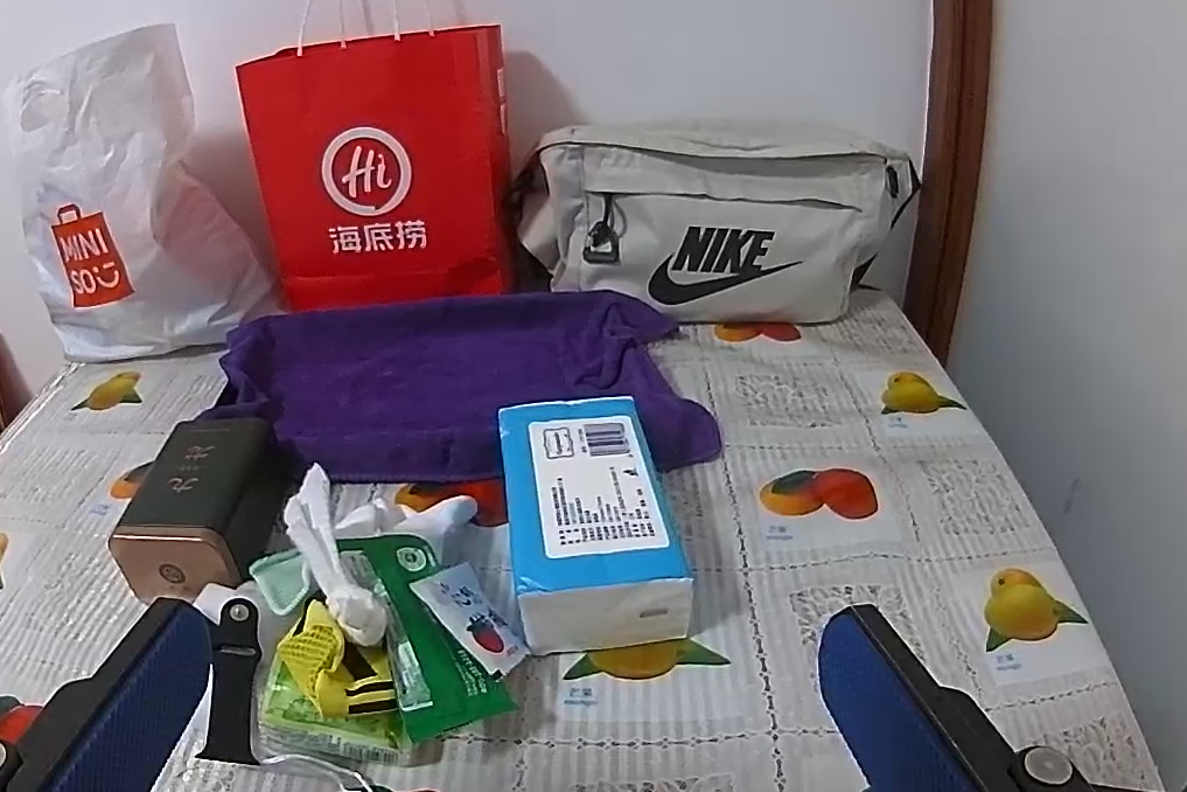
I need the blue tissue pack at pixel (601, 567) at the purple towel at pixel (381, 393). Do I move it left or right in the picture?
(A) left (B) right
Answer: A
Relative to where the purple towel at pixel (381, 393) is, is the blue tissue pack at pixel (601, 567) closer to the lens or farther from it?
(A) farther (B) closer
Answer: B
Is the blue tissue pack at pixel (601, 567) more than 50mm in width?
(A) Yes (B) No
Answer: A
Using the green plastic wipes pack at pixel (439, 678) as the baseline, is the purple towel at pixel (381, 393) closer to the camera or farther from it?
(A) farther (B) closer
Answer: A
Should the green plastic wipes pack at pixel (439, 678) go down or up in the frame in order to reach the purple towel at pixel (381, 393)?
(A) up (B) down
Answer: A
